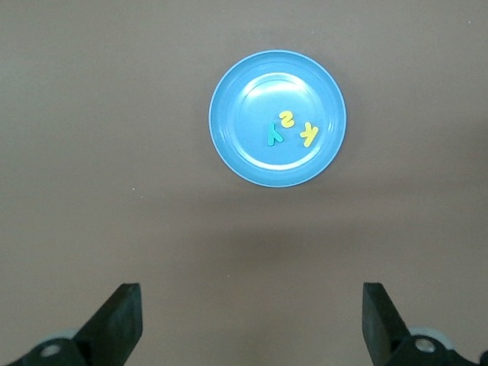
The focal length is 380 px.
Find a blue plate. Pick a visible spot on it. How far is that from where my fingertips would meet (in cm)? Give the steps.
Where the fingertips would meet: pixel (253, 291), depth ~ 16.4 cm
Blue plate: pixel (277, 106), depth ~ 55.5 cm
Forward = object depth - fingertip depth = 55.5 - 16.4 = 39.1 cm
Right of the fingertips ~ 1.1 cm
Down from the fingertips ~ -12.5 cm
Straight-line distance = sqrt(forward**2 + right**2 + down**2) = sqrt(39.1**2 + 1.1**2 + (-12.5)**2) = 41.1 cm
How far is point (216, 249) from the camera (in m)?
0.59
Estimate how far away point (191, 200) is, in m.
0.58
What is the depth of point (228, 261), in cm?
59.2
